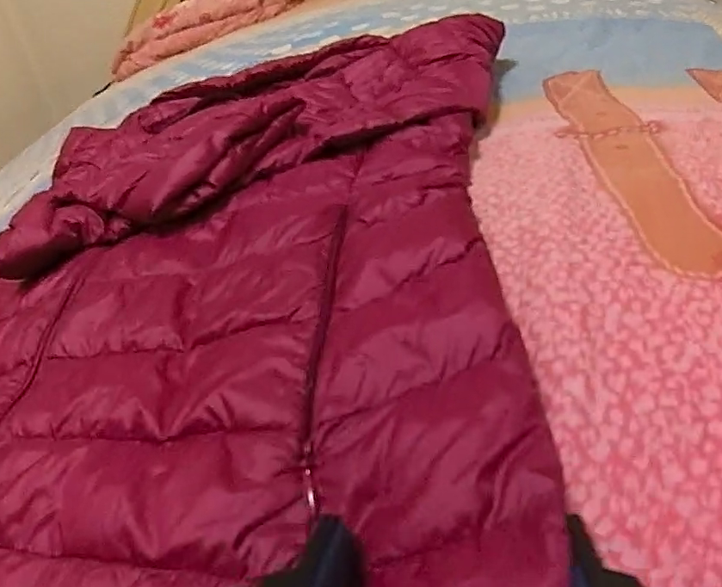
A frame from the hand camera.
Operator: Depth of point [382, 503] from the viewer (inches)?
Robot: 4.6 in from the camera.
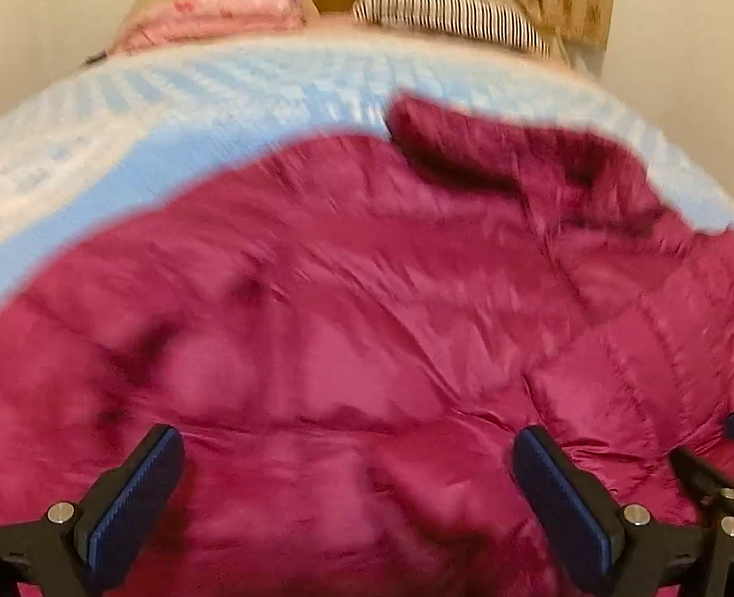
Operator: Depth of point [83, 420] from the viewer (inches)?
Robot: 4.2 in from the camera.
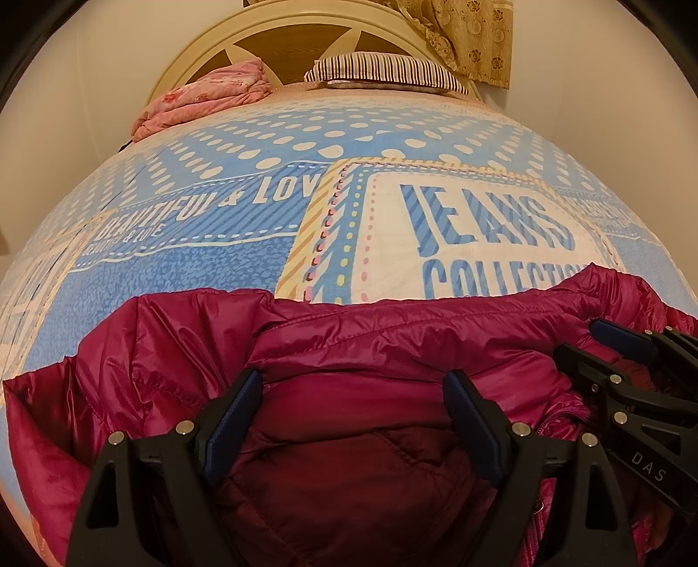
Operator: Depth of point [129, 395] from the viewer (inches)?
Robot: 3.2 in from the camera.
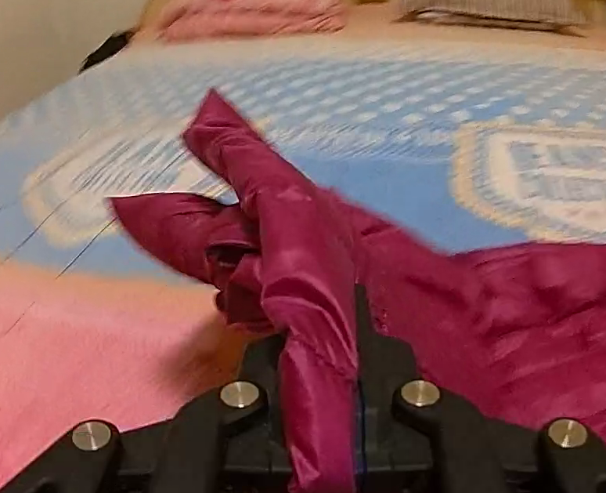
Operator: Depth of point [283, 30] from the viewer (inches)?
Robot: 48.5 in from the camera.
